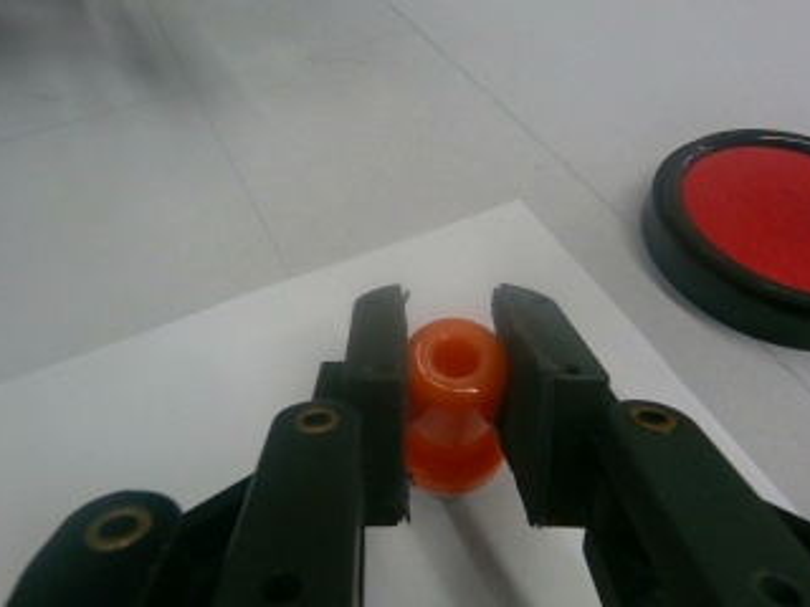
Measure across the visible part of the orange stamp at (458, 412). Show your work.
True size ≈ 3.0 cm
Opposite edges: (458, 319), (458, 491)
Size in the image = 491 − 319 = 172 px
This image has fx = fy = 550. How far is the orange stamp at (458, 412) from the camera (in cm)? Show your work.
Distance = focal length × true size / size in the image = 550 × 3.0 / 172 = 9.6 cm
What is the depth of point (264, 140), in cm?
18.0
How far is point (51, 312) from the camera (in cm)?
13.8
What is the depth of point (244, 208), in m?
0.160
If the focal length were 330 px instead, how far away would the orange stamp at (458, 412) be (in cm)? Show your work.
Distance = focal length × true size / size in the image = 330 × 3.0 / 172 = 5.8 cm
